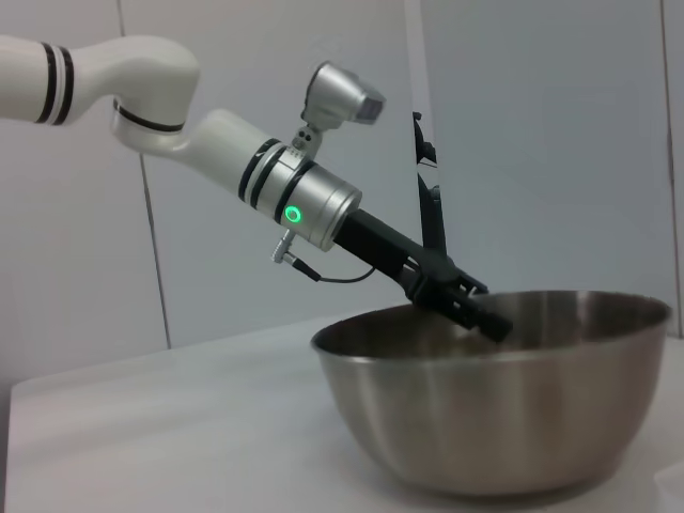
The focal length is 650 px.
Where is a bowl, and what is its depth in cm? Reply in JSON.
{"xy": [502, 397], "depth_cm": 35.1}
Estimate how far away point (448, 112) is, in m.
0.94
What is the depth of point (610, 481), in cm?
41.1
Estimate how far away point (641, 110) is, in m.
0.66
